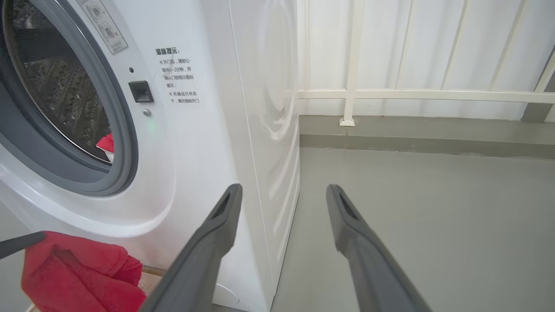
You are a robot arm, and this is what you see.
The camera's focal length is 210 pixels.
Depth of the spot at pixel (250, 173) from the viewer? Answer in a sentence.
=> Along the camera's viewing axis, the spot at pixel (250, 173) is 253 mm out.
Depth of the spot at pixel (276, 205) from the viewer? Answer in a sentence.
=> Along the camera's viewing axis, the spot at pixel (276, 205) is 387 mm out.
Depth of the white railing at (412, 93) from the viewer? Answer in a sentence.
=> Along the camera's viewing axis, the white railing at (412, 93) is 881 mm out.
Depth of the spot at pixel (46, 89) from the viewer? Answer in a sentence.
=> Along the camera's viewing axis, the spot at pixel (46, 89) is 394 mm out.
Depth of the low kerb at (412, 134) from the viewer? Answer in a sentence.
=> Along the camera's viewing axis, the low kerb at (412, 134) is 895 mm out.
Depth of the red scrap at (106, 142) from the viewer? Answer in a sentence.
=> Along the camera's viewing axis, the red scrap at (106, 142) is 340 mm out.
